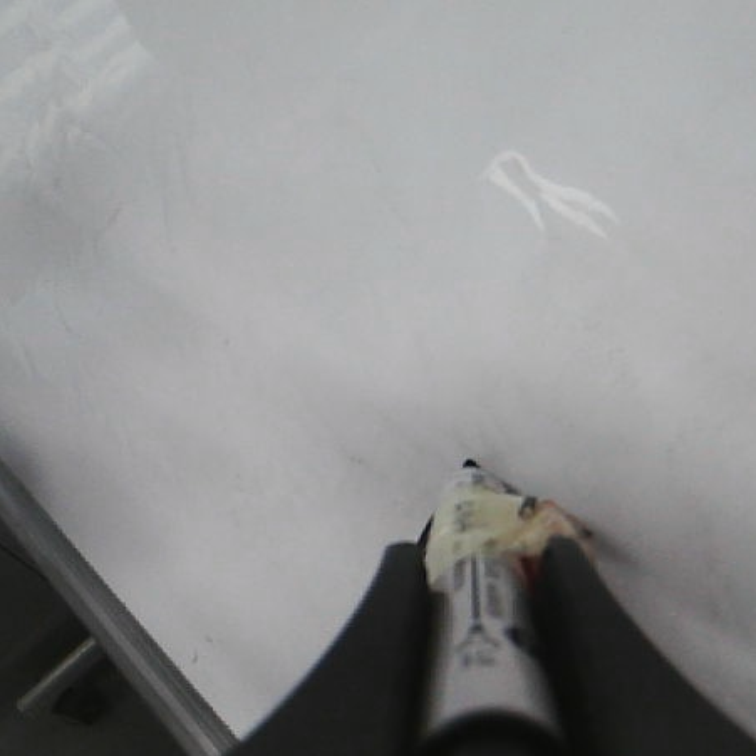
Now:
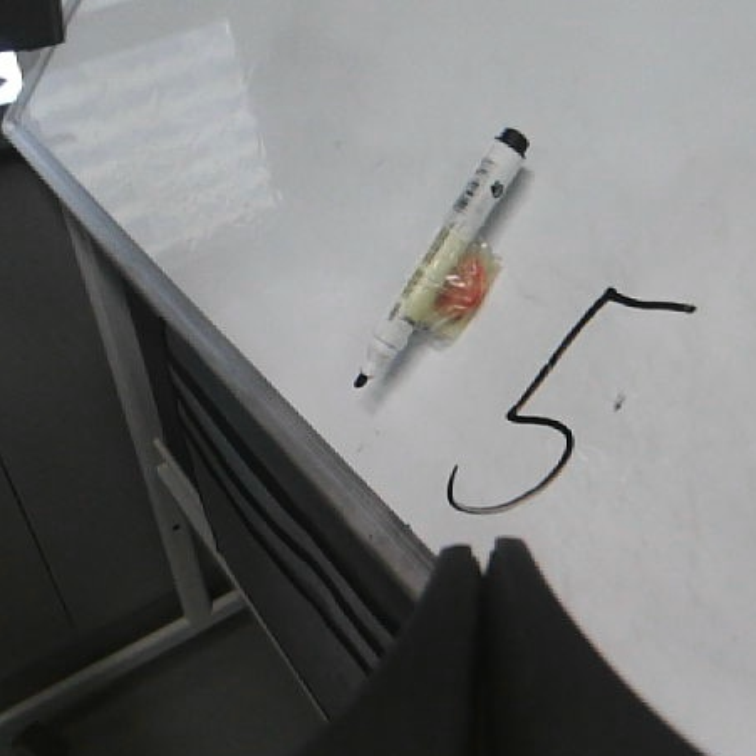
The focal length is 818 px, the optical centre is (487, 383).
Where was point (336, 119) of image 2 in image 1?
[40, 133]
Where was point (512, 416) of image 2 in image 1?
hidden
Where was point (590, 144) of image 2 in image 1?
[392, 189]
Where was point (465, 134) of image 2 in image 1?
[210, 164]
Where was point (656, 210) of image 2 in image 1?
[515, 318]
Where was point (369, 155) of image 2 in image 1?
[95, 194]
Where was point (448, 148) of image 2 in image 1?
[193, 186]
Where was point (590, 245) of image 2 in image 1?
[428, 371]
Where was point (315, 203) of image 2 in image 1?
[52, 270]
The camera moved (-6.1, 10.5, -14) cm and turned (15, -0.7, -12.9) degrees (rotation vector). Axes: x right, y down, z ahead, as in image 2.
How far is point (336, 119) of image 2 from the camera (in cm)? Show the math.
Same point in image 1: (40, 133)
Lens distortion: small
With the camera's turn undone = (40, 133) rotated by (-15, 0.7, 12.9) degrees = (117, 268)
Shift in x = 117 - 336 = -219 px
Pixels from centre = 117 - 487 = -370 px
Depth = (focal length * move right - pixels from centre * move ahead) / shift = (818 * (-6.1) - (-370) * (-14)) / (-219) = (-4989.8 - 5180) / (-219) = -10169.8 / (-219) = 46.4 cm
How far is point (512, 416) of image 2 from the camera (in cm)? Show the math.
Same point in image 1: hidden, so can't triangulate
Depth by eye ~ 34.5 cm
